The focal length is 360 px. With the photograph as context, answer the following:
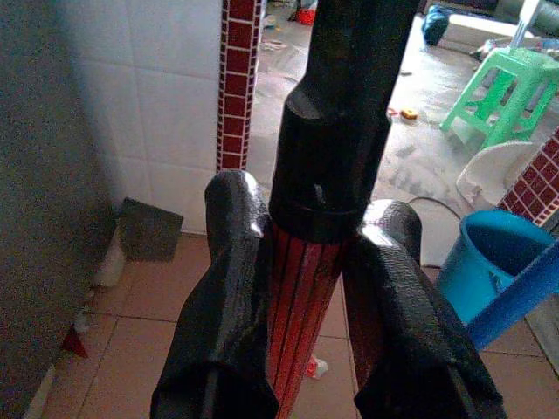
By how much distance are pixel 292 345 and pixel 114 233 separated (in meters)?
0.889

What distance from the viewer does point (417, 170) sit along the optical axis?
1441 mm

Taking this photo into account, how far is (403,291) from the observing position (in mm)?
65

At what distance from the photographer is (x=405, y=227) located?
9.9 cm

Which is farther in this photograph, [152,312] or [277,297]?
[152,312]

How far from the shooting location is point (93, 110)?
0.775 m

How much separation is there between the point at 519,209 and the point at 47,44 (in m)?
1.229

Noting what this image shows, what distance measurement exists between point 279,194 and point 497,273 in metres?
0.836

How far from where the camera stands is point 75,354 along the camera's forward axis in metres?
0.746

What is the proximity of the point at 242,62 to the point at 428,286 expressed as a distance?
691mm

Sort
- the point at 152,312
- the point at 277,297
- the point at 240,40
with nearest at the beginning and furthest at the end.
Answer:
1. the point at 277,297
2. the point at 240,40
3. the point at 152,312

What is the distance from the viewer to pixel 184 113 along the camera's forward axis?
30.15 inches

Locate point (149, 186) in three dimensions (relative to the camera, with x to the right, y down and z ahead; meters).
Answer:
(-0.328, -0.054, 0.887)

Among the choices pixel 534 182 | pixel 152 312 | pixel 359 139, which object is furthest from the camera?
pixel 534 182

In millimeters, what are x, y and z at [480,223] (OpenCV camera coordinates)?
(526, 42, 938)

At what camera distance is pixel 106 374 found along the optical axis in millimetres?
726

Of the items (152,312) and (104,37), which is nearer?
(104,37)

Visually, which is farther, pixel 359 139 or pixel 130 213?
pixel 130 213

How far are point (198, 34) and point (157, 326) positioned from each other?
0.623m

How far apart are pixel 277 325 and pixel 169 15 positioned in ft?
2.266

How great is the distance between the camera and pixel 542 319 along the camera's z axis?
0.981 meters

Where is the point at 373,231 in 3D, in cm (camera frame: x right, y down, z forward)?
(2.2, 0.6, 8.6)

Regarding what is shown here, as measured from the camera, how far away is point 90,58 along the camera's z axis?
704 mm
